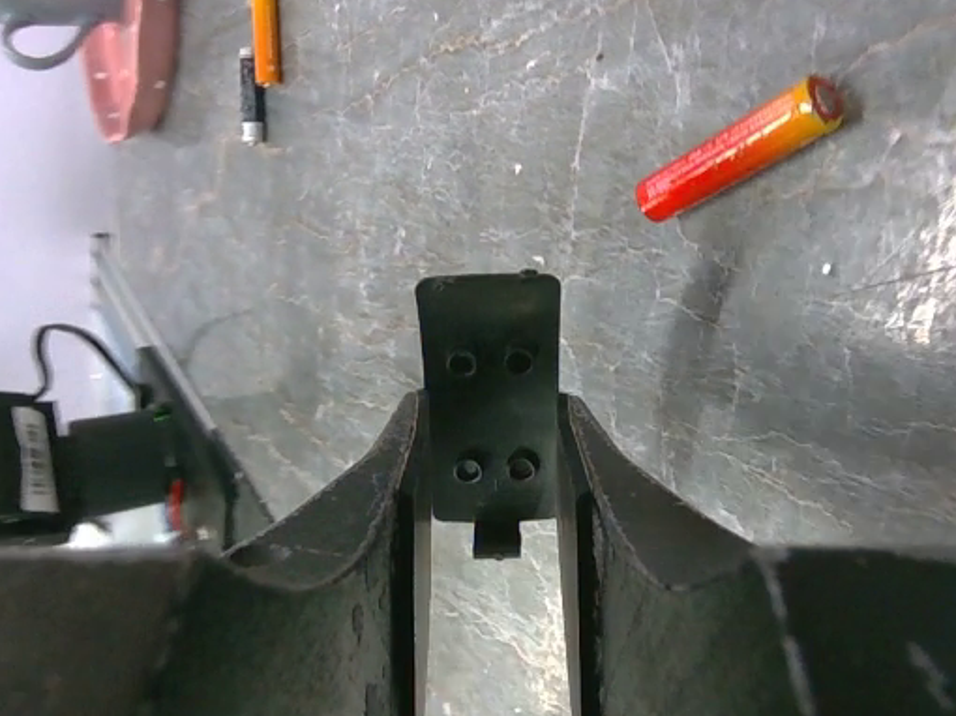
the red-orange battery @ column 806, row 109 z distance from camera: 125 mm
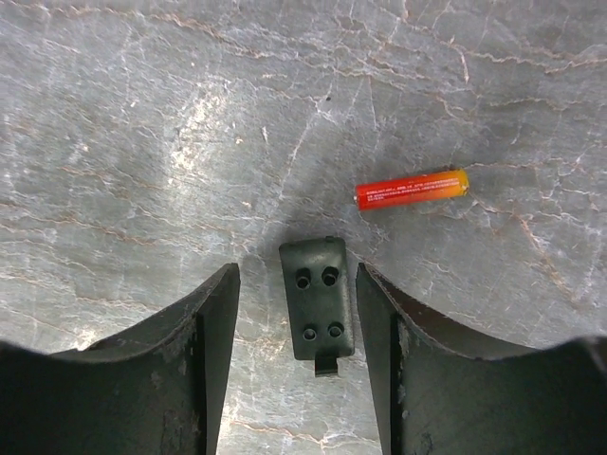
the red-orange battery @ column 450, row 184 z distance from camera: 141 mm
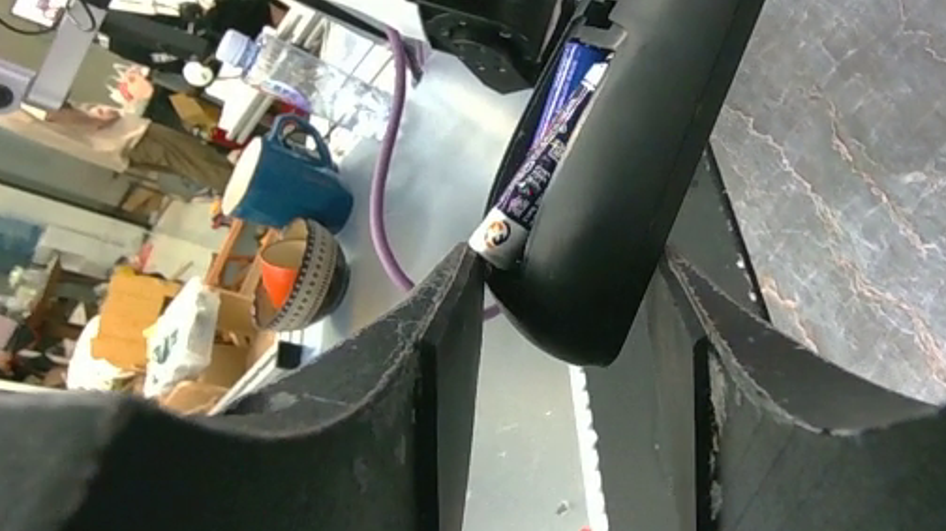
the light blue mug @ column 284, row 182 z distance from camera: 733 mm
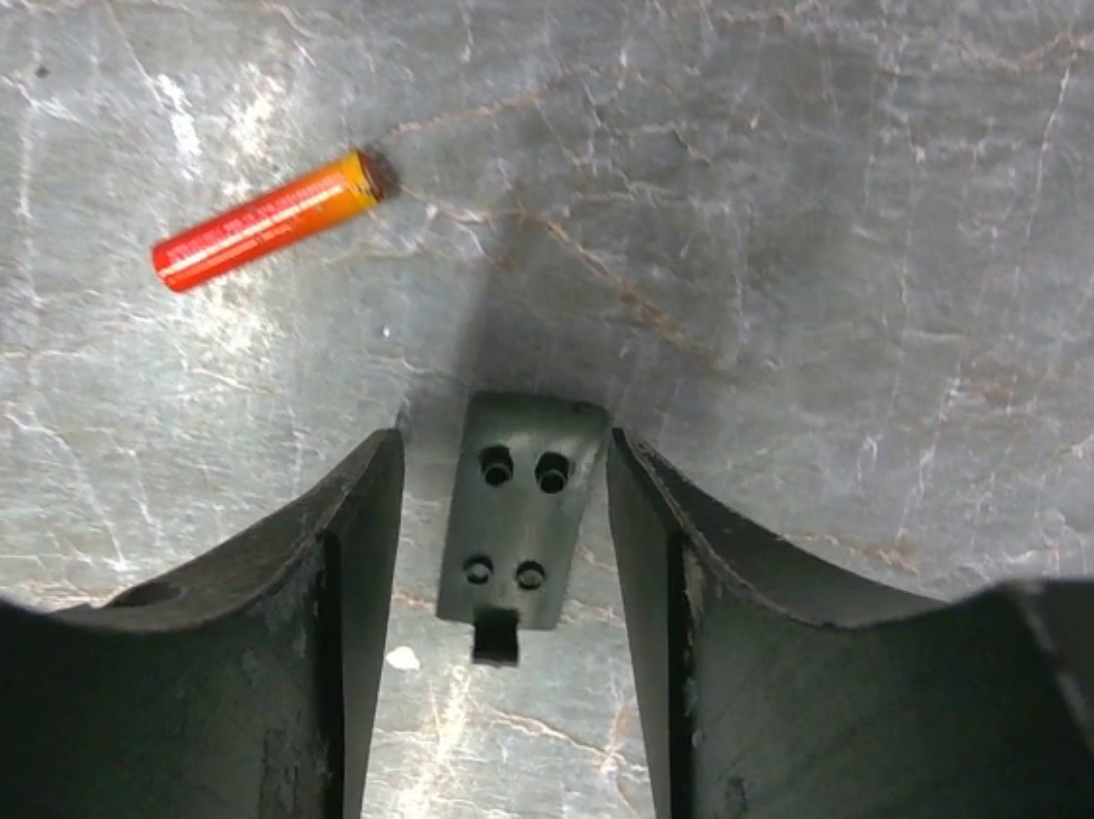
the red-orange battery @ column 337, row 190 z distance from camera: 130 mm
